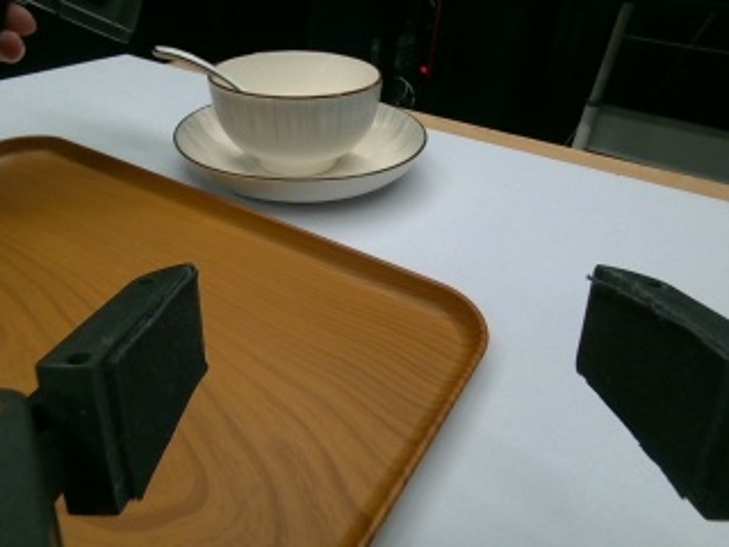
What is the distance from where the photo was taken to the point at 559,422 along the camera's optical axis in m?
0.207

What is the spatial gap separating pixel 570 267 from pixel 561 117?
5.238 ft

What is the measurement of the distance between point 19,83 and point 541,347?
0.544 m

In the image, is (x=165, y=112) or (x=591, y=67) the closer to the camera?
(x=165, y=112)

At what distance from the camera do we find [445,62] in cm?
179.2

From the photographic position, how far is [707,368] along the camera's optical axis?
7.4 cm

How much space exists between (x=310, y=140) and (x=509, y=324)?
173 millimetres

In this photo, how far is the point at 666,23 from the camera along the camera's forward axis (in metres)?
1.480

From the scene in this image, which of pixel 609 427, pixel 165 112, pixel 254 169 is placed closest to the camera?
pixel 609 427

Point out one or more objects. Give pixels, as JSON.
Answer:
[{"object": "handle", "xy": [190, 60]}]

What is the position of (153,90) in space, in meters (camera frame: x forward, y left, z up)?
(0.495, 0.214, 0.187)

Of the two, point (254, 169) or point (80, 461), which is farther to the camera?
point (254, 169)

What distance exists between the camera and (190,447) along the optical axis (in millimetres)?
182

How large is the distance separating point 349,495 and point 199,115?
1.076 feet

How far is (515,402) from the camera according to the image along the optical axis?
0.214 meters

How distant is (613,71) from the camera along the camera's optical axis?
158.2 cm

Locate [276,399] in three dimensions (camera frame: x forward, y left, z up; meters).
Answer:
(0.202, 0.036, -0.052)

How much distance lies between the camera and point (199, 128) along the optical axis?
1.262 ft
